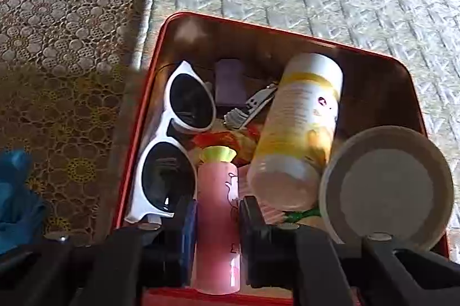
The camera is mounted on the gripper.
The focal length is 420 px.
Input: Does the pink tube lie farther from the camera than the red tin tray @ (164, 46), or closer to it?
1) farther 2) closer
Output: 2)
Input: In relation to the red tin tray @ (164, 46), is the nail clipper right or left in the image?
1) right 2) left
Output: 1)
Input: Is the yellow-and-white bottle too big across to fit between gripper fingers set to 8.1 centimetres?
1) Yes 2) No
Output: 2)
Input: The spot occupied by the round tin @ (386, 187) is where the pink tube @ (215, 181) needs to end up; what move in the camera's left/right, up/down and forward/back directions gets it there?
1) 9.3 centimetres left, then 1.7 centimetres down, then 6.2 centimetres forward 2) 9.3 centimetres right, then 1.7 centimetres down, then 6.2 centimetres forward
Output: 2)
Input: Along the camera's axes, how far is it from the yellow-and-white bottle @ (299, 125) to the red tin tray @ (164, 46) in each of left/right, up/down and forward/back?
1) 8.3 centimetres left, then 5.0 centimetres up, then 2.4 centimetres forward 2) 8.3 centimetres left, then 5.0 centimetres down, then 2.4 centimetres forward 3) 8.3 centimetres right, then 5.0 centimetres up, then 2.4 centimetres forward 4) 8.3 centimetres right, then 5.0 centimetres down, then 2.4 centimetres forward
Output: 1)
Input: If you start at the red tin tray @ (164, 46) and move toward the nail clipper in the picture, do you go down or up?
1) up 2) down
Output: 2)
